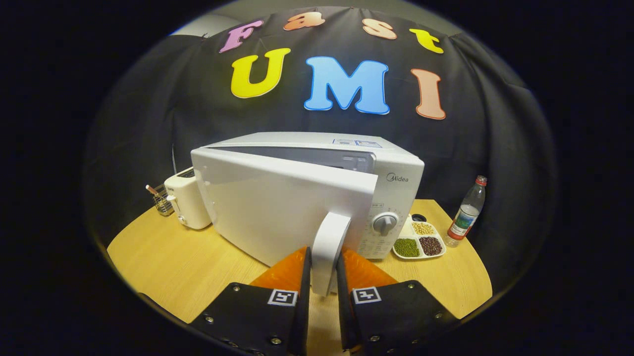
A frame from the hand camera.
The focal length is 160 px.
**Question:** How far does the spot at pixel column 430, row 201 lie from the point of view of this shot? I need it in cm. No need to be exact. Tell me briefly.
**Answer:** About 53 centimetres.

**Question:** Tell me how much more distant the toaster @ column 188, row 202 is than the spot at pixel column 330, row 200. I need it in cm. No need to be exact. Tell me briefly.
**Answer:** Roughly 19 centimetres.

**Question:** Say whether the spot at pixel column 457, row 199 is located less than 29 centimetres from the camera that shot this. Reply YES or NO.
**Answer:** NO

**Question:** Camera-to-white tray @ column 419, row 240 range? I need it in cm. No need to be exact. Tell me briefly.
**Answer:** 33 centimetres.

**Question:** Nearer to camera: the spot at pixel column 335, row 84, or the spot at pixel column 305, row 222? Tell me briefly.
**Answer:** Pretty sure it's the spot at pixel column 305, row 222.

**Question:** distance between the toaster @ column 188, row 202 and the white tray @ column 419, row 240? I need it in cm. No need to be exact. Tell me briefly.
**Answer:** Close to 60 centimetres.

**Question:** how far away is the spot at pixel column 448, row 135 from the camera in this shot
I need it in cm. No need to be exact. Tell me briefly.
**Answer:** 52 centimetres from the camera.

